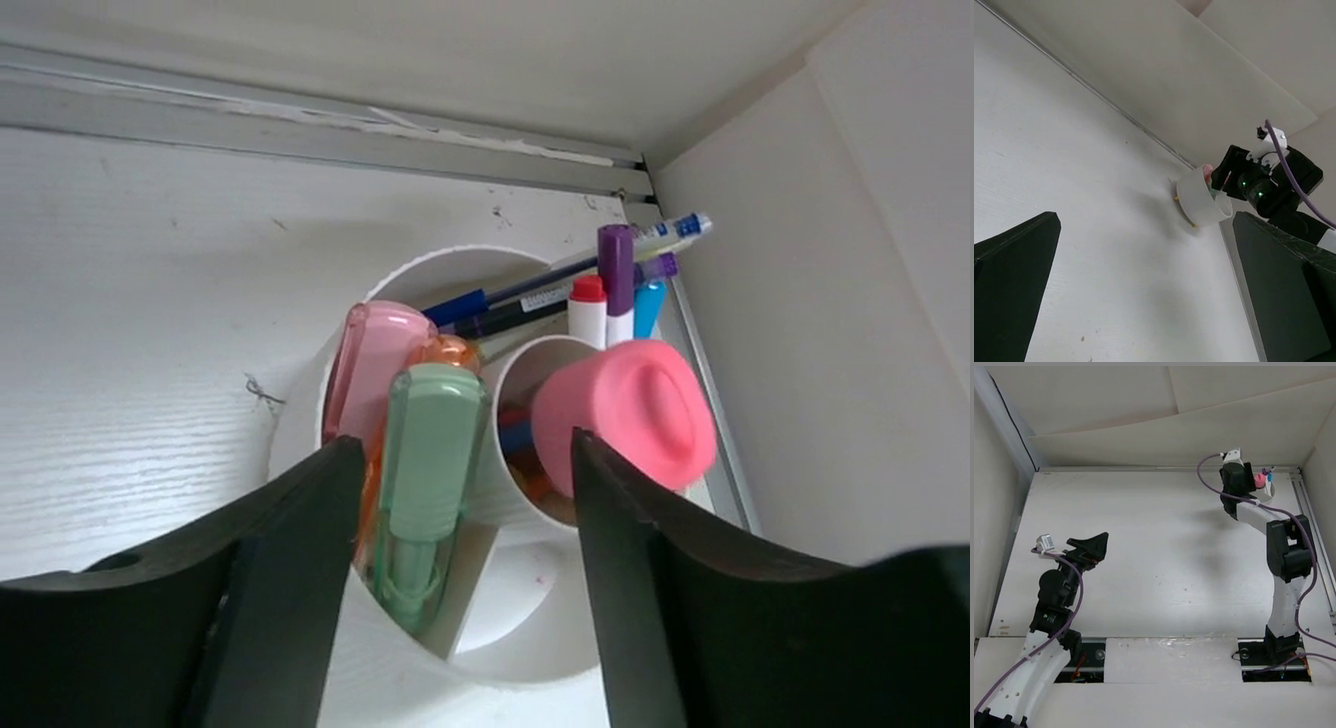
The separation between the fingertips and the white cup at column 442, row 254 measures 8.3 centimetres.
The sideways correction needed to align the end effector with the pink bottle cap at column 630, row 415 is 4.1 centimetres right.
Counting only the direction the gripper points, the pink bottle cap at column 630, row 415 is ahead of the jaw tips by 0.7 centimetres.
With the gripper as reference, the green highlighter at column 428, row 473 sits to the left.
